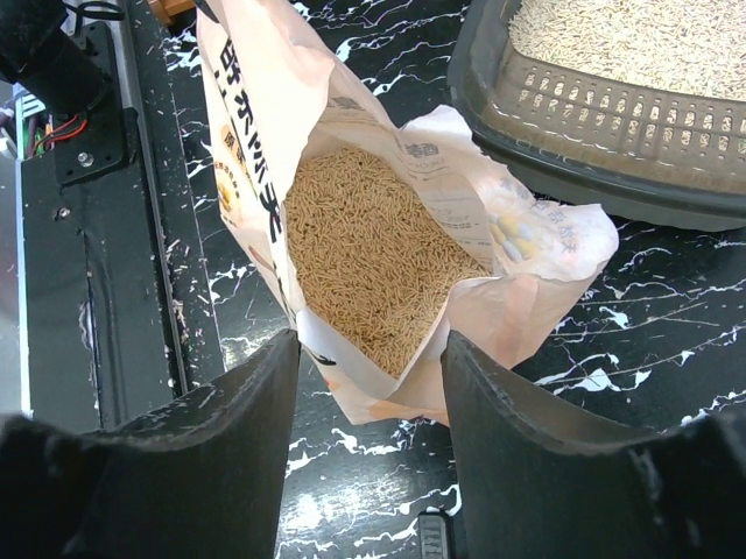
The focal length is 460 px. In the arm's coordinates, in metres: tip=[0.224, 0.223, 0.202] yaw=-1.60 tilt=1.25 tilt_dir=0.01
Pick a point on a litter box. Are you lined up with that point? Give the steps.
Litter box: at (654, 154)
Going straight down, the gripper lands at: (411, 409)
Error right in the picture: about 0.156 m
Error up in the picture: about 0.134 m
Picture right, in the arm's axes = (cos(yaw), sin(yaw)) = (cos(-1.60), sin(-1.60)) = (-0.029, -1.000)
Picture up, in the arm's axes = (-sin(yaw), cos(yaw)) = (1.000, -0.029)
Move = error right * picture right + error up * picture up = 0.156 * (-0.029, -1.000) + 0.134 * (1.000, -0.029) = (0.129, -0.160) m
Target = tip + move = (0.224, 0.223) + (0.129, -0.160) = (0.353, 0.063) m
Distance to move = sqrt(0.129^2 + (-0.160)^2) = 0.206 m
Lined up (within 0.02 m)? 0.206 >= 0.02, so no
